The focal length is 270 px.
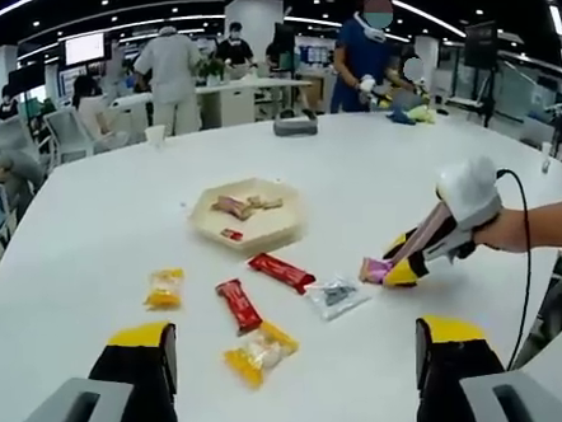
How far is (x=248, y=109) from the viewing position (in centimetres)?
286.0

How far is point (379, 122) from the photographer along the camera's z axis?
120.4 cm

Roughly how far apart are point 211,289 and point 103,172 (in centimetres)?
64.6

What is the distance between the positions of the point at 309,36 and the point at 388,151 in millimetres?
5814

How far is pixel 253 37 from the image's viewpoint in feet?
15.806

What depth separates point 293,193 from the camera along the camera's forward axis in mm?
539

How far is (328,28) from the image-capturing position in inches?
202.26

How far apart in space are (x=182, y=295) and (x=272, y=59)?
13.945 ft

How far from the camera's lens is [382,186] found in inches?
24.57

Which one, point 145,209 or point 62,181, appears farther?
point 62,181

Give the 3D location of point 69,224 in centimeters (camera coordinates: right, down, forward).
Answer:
(-48.9, 3.8, 48.1)

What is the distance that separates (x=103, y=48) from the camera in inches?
77.59

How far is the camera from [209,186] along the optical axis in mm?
627

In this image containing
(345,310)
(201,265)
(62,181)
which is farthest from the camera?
(62,181)

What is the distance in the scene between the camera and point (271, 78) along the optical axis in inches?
154.77

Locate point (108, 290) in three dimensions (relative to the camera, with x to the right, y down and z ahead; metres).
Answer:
(-0.264, 0.124, 0.340)

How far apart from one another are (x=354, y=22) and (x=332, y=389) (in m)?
1.757

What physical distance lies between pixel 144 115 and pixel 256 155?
2109mm

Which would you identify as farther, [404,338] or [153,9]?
[153,9]

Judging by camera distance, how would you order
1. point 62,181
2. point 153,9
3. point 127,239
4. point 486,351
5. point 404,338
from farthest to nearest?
point 153,9 > point 62,181 > point 127,239 > point 404,338 > point 486,351

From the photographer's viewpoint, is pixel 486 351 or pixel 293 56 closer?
pixel 486 351

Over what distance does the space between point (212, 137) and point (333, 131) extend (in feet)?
1.568

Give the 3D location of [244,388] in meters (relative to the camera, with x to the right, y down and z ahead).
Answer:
(-0.039, 0.186, 0.237)
